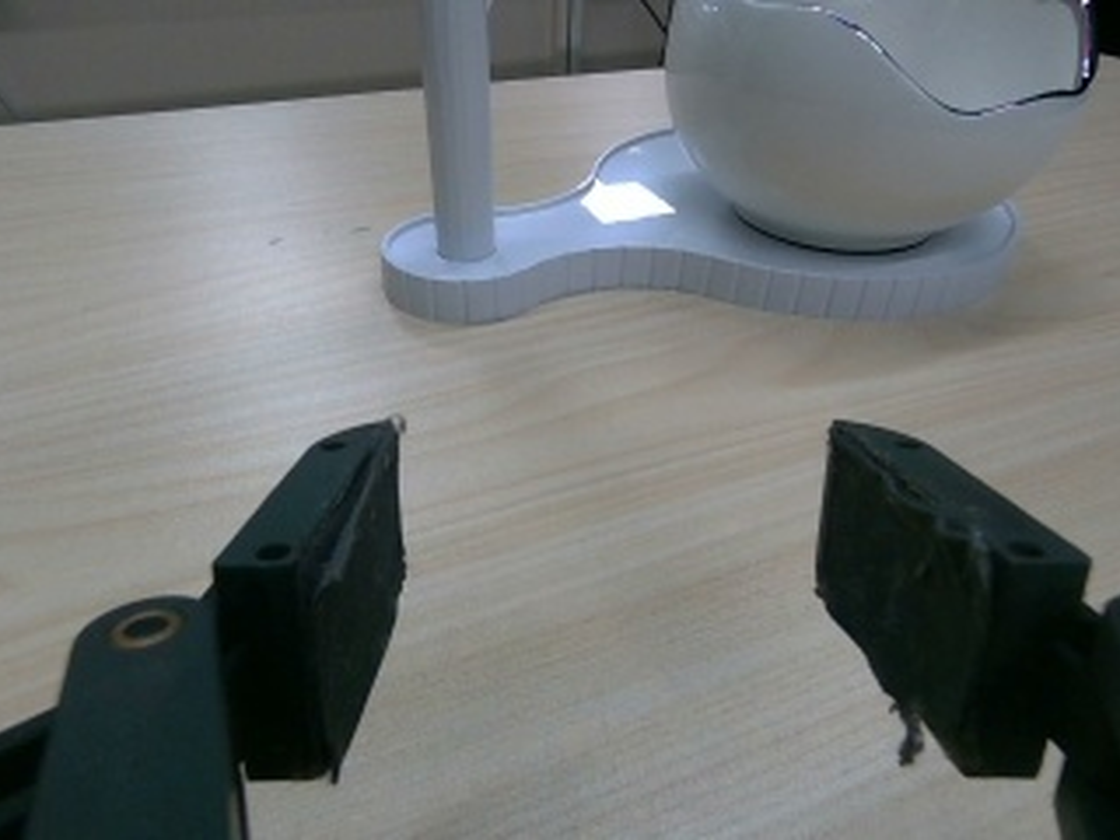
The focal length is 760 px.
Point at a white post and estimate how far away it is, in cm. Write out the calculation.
Position in the image: (467, 201)
Edge pixels: (428, 131), (487, 130)
Span in the image = √((487 − 428)² + (131 − 130)²) = 59 px
True span ≈ 1.8 cm
Distance from the camera = focal length × true span / span in the image = 760 × 1.8 / 59 = 23.2 cm
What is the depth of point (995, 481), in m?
0.191
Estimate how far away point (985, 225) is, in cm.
28.5
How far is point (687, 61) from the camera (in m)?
0.245
